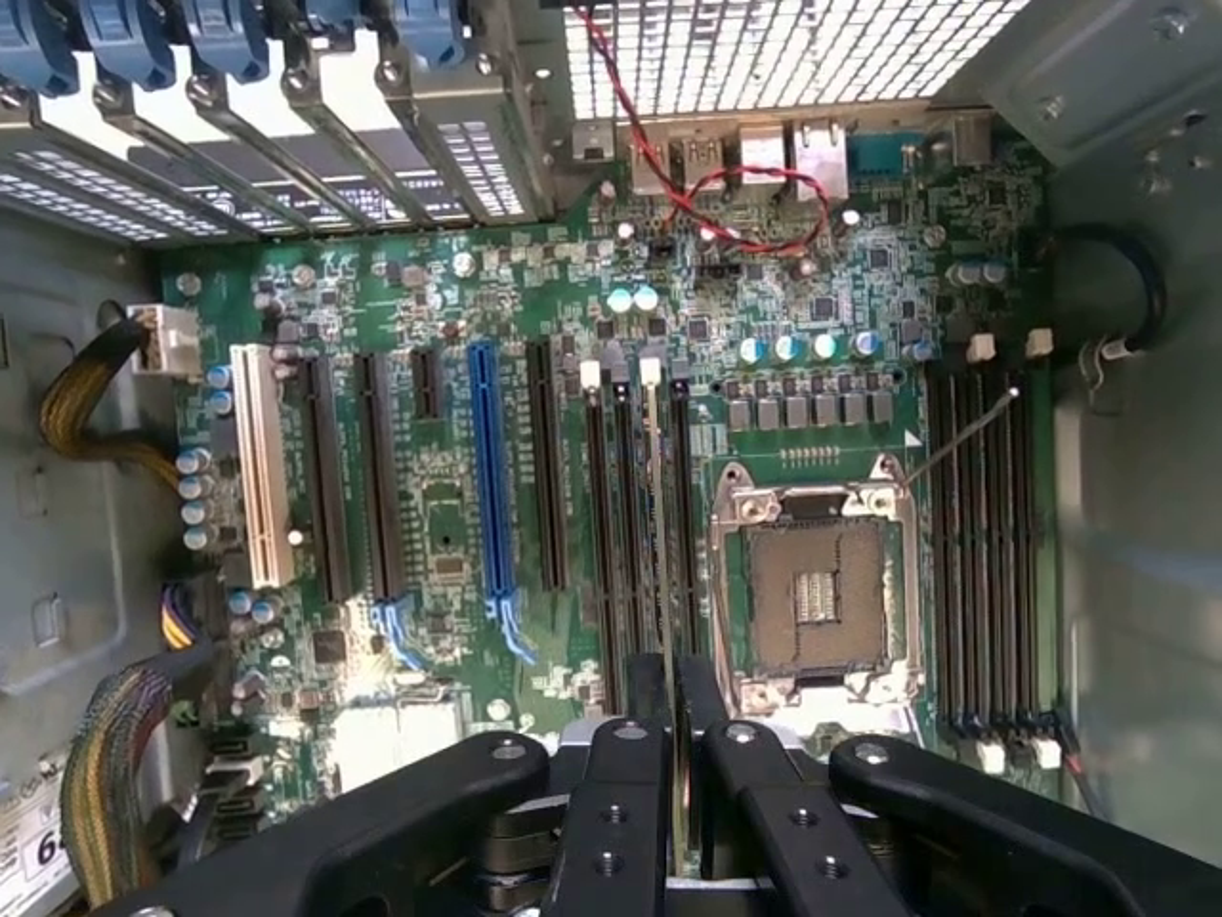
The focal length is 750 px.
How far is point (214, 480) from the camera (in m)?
0.277
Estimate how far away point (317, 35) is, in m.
0.160
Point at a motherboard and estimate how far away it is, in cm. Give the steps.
Location: (493, 463)
Edge pixels: (184, 503), (1049, 459)
Span in the image = sqrt((1049 - 184)^2 + (503 - 459)^2) = 866 px
True span ≈ 32.0 cm
Distance = focal length * true span / span in the image = 750 * 32.0 / 866 = 27.7 cm
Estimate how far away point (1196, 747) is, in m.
0.218
